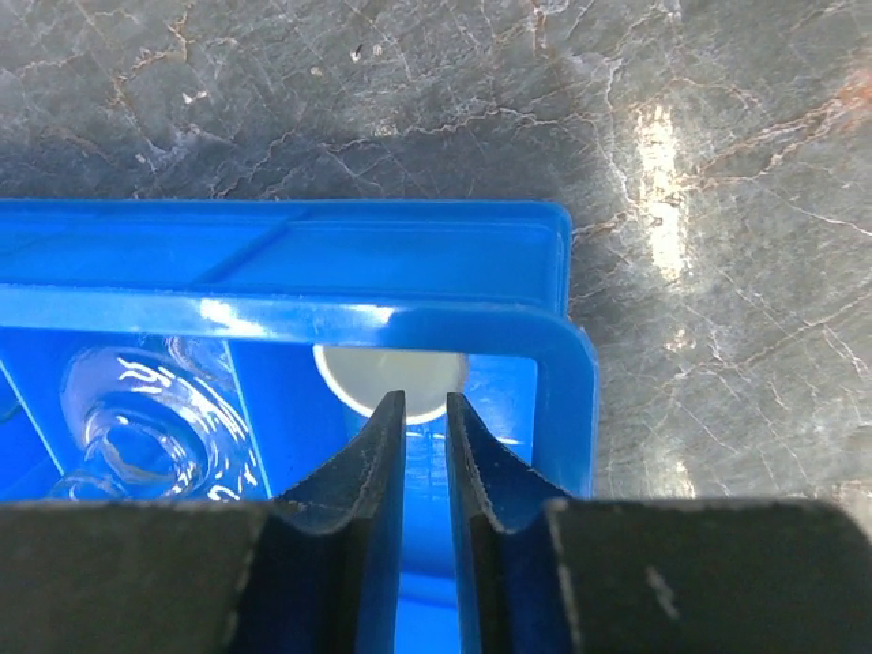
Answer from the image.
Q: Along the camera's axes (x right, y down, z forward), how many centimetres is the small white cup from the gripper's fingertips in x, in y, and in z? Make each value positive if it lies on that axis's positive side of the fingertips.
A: (-2.0, -0.7, 1.0)
